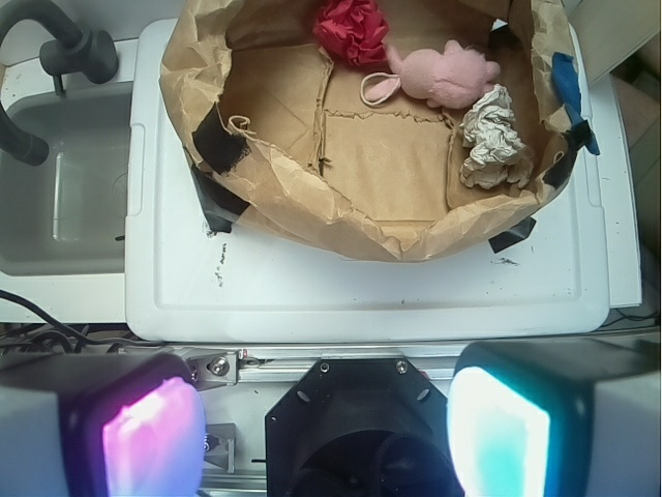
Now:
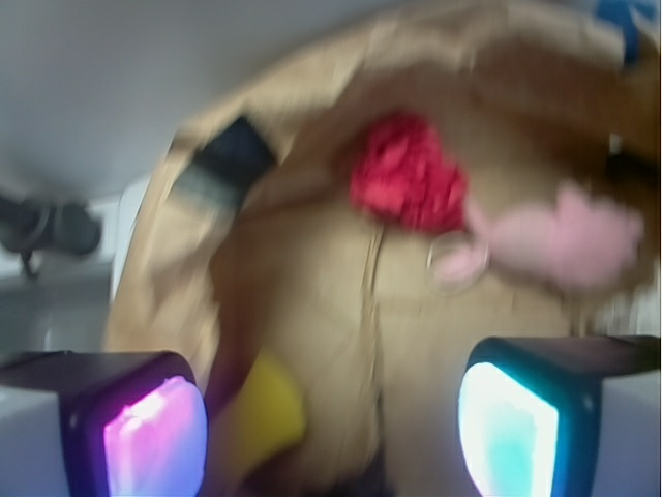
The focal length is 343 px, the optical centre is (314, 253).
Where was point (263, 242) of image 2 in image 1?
[250, 68]
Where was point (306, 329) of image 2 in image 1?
[277, 125]
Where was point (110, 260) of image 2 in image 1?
[131, 79]
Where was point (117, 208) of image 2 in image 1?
[136, 43]
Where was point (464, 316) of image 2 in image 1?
[381, 122]
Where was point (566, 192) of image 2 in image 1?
[451, 41]
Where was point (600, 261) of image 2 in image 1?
[463, 80]
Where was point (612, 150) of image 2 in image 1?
[494, 28]
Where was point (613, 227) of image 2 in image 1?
[473, 59]
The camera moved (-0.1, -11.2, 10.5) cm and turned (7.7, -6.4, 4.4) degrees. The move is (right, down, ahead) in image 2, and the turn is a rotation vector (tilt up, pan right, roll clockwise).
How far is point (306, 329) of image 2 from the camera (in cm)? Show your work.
Match in image 1: (277, 125)
Lens distortion: small
With the camera's turn undone = (277, 125) rotated by (-7.7, 6.4, -4.4) degrees = (309, 178)
Shift in y = 178 - 329 = -151 px
Pixels from centre = 178 - 253 = -75 px
Depth = (focal length · move down - pixels from centre · move ahead) / shift = (343 · (-11.2) - (-75) · 10.5) / (-151) = (-3841.6 - (-787.5)) / (-151) = -3054.1 / (-151) = 20.2 cm
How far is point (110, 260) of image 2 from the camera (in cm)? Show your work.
Match in image 1: (131, 79)
Lens distortion: too large to triangulate
Estimated depth ≈ 24.4 cm
